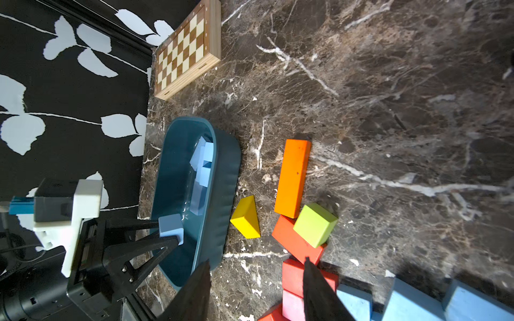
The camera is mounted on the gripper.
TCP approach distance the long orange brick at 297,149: 142 millimetres
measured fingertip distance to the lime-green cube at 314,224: 108 millimetres
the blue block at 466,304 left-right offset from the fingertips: Right 150 millimetres
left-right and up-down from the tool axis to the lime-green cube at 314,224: Right 60 millimetres, then down 45 millimetres
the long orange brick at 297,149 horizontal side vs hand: Right
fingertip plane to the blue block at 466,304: 11 millimetres
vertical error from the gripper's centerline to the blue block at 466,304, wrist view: Down 51 millimetres
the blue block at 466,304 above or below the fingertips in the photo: Below
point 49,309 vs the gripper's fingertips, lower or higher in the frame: Lower
